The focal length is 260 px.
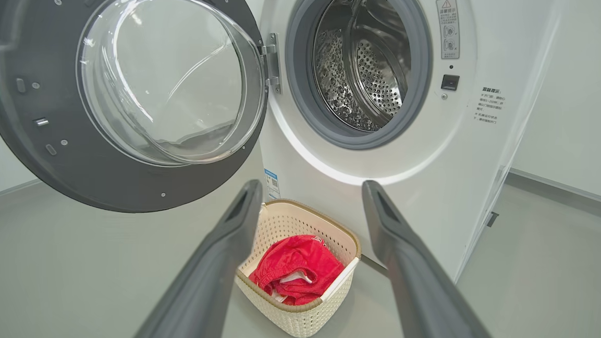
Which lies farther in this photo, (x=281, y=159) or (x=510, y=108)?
(x=281, y=159)

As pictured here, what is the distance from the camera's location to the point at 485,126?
330 millimetres

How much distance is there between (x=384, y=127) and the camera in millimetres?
455

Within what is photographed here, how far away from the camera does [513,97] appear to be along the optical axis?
0.972 ft

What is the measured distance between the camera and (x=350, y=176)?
560 mm

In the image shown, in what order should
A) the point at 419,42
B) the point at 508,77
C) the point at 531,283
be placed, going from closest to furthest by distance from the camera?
1. the point at 508,77
2. the point at 419,42
3. the point at 531,283

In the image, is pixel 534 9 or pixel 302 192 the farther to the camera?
pixel 302 192

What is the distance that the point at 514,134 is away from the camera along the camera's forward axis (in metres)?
0.318

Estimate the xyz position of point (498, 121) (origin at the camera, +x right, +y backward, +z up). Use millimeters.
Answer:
(251, -318, 61)

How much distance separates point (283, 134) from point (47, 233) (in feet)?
2.660

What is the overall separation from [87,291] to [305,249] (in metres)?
0.529

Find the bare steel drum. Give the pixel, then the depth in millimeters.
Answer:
(370, 65), 456 millimeters

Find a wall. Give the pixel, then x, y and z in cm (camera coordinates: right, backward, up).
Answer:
(584, 81), at (74.2, -62.5, 22.9)

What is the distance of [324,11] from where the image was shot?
18.32 inches

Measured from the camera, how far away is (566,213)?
2.441ft

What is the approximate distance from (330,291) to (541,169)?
829 mm

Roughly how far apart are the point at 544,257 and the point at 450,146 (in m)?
0.526

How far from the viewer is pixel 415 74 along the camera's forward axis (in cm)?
37.7

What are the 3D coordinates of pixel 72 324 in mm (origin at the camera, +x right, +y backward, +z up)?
(-484, -523, -330)
